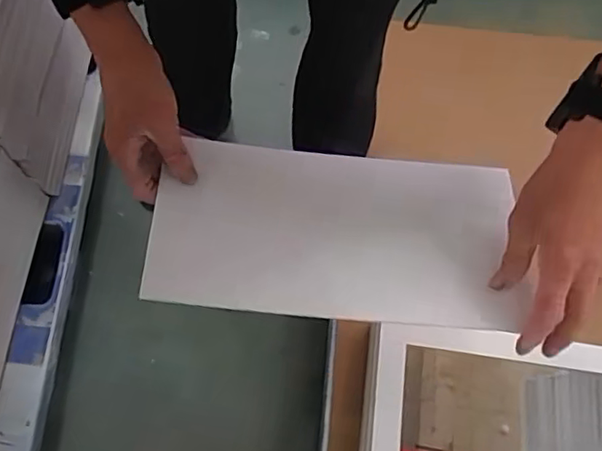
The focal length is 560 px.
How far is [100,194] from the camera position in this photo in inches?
46.38

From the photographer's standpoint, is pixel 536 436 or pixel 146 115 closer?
pixel 146 115

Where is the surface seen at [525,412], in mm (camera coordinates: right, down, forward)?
(491, 412, 1278)

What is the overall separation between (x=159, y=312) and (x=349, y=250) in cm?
65.3

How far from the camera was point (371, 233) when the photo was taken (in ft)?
1.870

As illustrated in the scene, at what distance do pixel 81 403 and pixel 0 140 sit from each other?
514 millimetres

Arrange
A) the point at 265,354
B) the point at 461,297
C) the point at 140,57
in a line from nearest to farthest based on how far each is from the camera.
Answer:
1. the point at 140,57
2. the point at 461,297
3. the point at 265,354

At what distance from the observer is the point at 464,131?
114.4 cm

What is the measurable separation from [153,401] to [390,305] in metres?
0.684

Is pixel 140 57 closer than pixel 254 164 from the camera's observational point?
Yes

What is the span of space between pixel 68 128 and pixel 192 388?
55.7 centimetres

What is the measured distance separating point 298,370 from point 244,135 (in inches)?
22.58

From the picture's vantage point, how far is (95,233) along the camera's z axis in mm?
1159

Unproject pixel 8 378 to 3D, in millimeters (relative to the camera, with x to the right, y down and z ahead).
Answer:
(-494, 259, 922)

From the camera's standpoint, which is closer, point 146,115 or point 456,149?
point 146,115

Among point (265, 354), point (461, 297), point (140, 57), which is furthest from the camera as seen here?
point (265, 354)

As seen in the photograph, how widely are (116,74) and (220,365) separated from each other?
753 millimetres

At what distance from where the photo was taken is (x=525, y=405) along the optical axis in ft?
4.217

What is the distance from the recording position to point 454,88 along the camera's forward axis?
115.3 centimetres

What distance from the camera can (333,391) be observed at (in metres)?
0.934

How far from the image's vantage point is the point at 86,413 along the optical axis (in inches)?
40.53

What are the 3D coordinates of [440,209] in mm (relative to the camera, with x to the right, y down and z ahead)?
(137, -15, 567)

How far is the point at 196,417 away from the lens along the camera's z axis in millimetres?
1063
